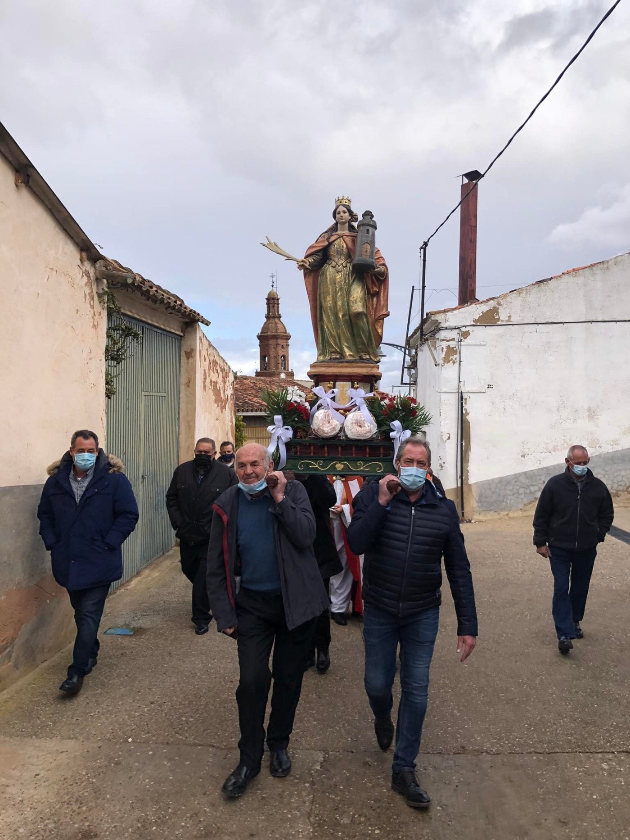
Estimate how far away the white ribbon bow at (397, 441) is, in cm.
475.8
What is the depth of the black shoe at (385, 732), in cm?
356.4
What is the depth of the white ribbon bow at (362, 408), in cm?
520.3
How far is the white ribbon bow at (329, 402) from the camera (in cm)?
521.1
